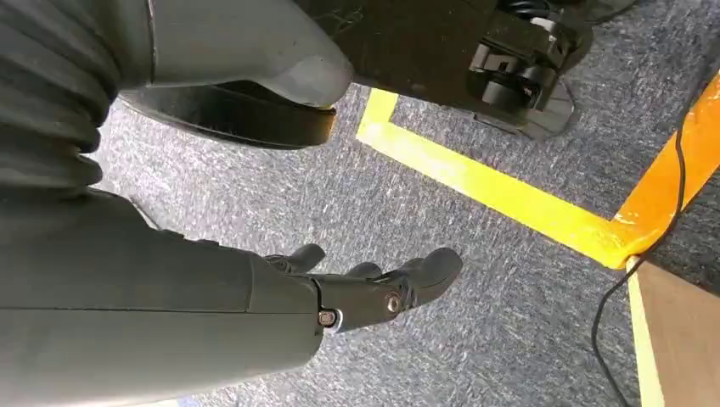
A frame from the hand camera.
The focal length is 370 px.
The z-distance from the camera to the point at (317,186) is 89 centimeters.
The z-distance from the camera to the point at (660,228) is 53 centimeters.
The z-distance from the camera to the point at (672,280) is 49 centimeters.
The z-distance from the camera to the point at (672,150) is 51 centimeters.
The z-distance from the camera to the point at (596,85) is 56 centimeters.
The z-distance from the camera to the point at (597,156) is 56 centimeters.
